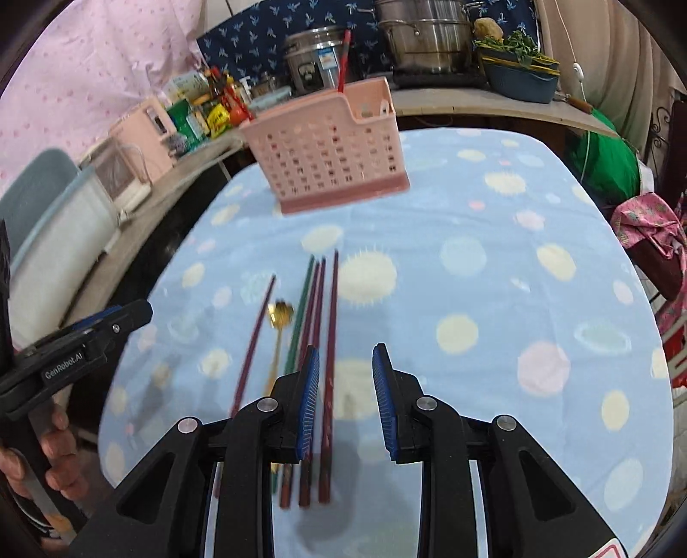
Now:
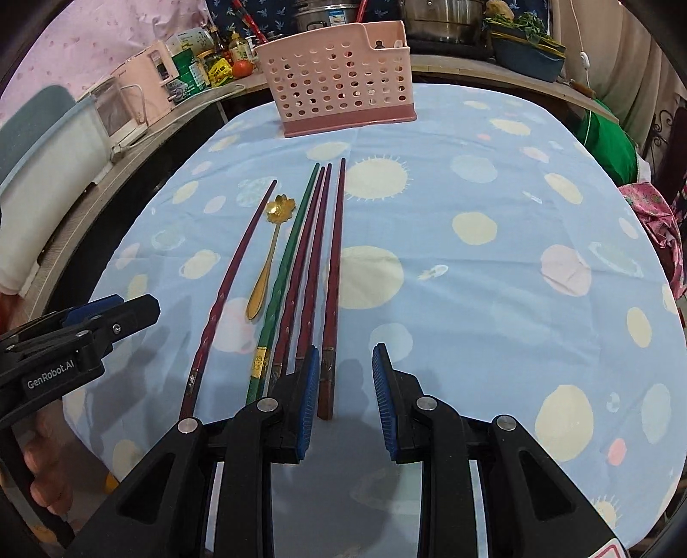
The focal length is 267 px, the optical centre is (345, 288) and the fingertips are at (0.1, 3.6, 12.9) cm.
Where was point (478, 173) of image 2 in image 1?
[467, 262]
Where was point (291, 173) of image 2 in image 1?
[289, 268]
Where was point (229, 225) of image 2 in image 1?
[237, 324]
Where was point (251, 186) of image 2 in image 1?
[253, 281]
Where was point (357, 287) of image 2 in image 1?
[349, 401]
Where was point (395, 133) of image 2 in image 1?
[387, 213]
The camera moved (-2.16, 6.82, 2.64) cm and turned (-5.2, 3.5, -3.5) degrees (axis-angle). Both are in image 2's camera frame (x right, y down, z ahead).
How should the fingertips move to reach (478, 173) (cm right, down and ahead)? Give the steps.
Match in image 1: (467, 262)
Lens distortion: too large to triangulate
Depth: about 21.0 cm
Right of the camera: about 12.5 cm
Down from the camera: about -10.8 cm
Offset = (right, down, depth) - fingertips = (12.5, -10.8, 21.0) - (0.1, 3.6, 12.9) = (12.4, -14.4, 8.1) cm
Between the fingers? no
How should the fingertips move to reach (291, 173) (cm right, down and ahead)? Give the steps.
Match in image 1: (289, 268)
Lens distortion: too large to triangulate
Depth: about 26.2 cm
Right of the camera: about -5.7 cm
Down from the camera: about -12.3 cm
Offset = (right, down, depth) - fingertips = (-5.7, -12.3, 26.2) - (0.1, 3.6, 12.9) = (-5.8, -15.9, 13.3) cm
Between the fingers? no
